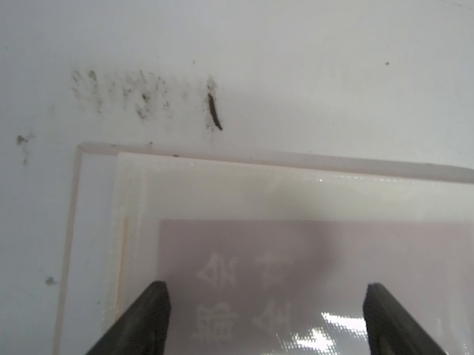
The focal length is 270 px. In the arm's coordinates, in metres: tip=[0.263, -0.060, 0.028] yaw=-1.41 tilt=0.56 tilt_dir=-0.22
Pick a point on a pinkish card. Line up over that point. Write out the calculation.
Pinkish card: pixel (318, 267)
Spot straight below the gripper: (265, 281)
Gap right in the image ≈ 0.023 m
Gap up in the image ≈ 0.003 m
Image right, in the arm's axes = (cos(yaw), sin(yaw)) = (cos(-1.41), sin(-1.41)) = (0.160, -0.987)
Image up, in the arm's axes = (-sin(yaw), cos(yaw)) = (0.987, 0.160)
Move = gap right · image right + gap up · image up = 0.023 · (0.160, -0.987) + 0.003 · (0.987, 0.160) = (0.007, -0.022) m
Target = tip + move = (0.263, -0.060) + (0.007, -0.022) = (0.270, -0.082) m
Length of the move = √(0.007² + (-0.022)²) = 0.023 m
Lined up before moving (within 0.02 m)? 0.023 ≥ 0.02, so no
